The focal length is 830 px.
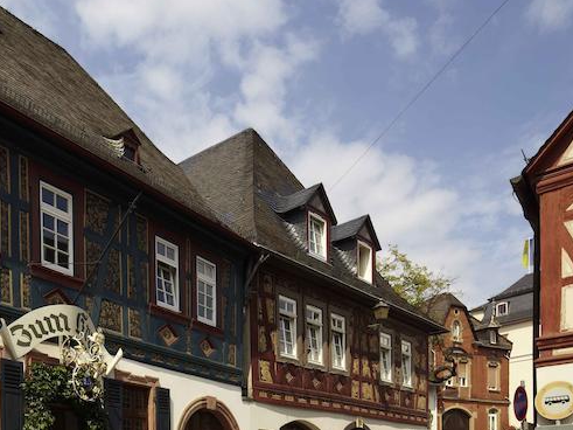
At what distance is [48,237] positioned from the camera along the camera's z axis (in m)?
14.4

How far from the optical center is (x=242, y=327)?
20.7 m

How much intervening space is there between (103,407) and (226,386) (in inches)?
206

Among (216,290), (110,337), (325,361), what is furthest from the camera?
(325,361)

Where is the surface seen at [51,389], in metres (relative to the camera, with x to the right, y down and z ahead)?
(-3.85, 2.88, 13.29)

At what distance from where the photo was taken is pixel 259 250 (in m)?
20.9

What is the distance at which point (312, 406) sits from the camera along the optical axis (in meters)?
23.2

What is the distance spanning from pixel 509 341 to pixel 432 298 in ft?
50.5

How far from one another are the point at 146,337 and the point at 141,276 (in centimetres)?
125

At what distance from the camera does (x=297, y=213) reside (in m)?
25.1

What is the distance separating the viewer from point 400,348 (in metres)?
29.7

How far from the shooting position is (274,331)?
869 inches

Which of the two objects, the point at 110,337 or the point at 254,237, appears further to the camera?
the point at 254,237

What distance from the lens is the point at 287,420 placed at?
72.4ft

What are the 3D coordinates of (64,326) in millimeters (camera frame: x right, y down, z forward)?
(-3805, 1921, 13937)

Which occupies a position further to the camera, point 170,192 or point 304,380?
point 304,380

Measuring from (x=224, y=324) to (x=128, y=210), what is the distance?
5112 millimetres

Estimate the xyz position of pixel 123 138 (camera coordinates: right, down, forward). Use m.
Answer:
(-3.52, -1.65, 17.74)

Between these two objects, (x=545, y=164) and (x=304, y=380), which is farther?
(x=304, y=380)

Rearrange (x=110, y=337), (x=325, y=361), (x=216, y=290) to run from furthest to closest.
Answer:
(x=325, y=361)
(x=216, y=290)
(x=110, y=337)

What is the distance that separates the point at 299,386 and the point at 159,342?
6.52m

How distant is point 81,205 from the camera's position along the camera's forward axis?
15.4 m

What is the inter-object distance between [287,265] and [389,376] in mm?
7902
